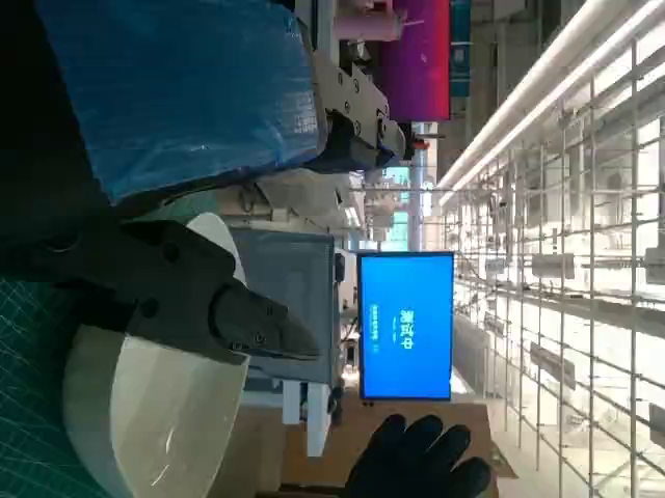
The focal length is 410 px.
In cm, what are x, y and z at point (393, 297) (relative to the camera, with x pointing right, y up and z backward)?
(23.3, -17.1, -152.6)

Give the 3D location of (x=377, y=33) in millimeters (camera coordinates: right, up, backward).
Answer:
(180, 843, -1564)

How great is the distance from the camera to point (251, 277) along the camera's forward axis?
124.2cm

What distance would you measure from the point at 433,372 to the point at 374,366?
0.222 m

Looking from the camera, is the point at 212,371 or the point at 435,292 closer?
the point at 212,371

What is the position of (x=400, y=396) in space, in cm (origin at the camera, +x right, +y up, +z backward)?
(26.3, -55.1, -154.0)

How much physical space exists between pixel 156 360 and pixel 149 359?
13mm

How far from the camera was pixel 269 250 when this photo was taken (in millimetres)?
1224

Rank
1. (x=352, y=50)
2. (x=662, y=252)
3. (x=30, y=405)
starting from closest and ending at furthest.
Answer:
(x=30, y=405) < (x=352, y=50) < (x=662, y=252)

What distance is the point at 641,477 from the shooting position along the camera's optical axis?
316.1 cm

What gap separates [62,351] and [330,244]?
3.047ft

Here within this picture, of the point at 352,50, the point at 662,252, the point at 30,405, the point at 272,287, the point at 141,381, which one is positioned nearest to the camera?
the point at 30,405

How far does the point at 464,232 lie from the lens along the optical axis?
545.2cm

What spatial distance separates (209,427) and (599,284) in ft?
13.279

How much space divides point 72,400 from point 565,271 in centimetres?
444.3

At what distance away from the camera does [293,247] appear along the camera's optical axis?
1.202m

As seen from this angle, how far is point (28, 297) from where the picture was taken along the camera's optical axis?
0.230 metres

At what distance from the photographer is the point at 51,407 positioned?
0.247 meters

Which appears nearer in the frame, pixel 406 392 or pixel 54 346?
pixel 54 346

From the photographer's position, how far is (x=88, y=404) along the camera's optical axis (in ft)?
0.766

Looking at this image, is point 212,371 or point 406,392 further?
point 406,392

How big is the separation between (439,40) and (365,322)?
1382mm

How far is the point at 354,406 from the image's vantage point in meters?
3.083
